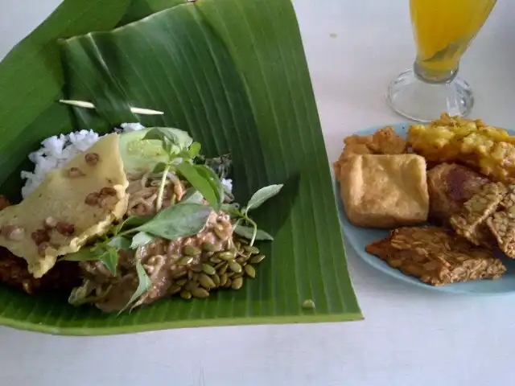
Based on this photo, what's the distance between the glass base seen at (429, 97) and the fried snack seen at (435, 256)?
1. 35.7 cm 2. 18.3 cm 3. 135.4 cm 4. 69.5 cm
2.
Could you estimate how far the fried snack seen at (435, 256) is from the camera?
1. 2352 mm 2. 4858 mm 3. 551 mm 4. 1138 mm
3.
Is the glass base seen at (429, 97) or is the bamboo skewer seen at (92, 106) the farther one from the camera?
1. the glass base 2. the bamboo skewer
1.
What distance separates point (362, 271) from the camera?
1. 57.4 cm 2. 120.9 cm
1.
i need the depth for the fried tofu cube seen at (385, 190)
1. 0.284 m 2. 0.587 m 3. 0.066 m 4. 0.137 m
2.
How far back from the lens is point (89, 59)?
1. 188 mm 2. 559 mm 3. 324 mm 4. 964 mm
2.
